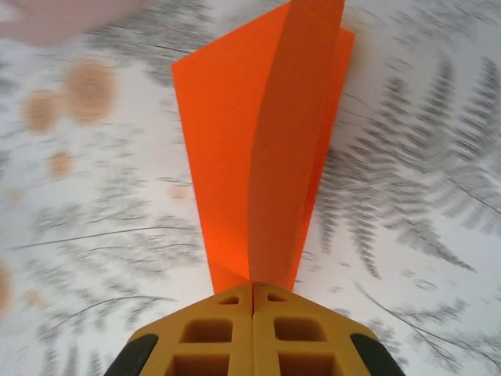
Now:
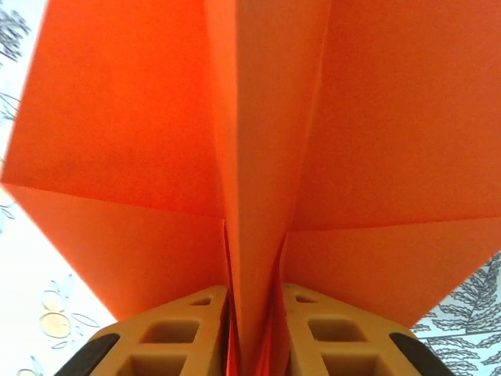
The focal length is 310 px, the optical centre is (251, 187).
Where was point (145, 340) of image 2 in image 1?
on the gripper
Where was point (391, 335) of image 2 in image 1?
on the gripper
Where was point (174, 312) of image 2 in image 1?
on the gripper
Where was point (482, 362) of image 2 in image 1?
out of view
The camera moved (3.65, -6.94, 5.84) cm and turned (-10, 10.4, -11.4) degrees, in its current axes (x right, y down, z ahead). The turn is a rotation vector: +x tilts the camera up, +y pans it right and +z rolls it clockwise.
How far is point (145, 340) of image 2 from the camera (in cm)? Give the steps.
Same point in image 1: it moves with the camera, so can't triangulate
Depth ≈ 6.5 cm
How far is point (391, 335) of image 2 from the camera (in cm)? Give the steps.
Same point in image 1: it moves with the camera, so can't triangulate
Depth ≈ 6.3 cm
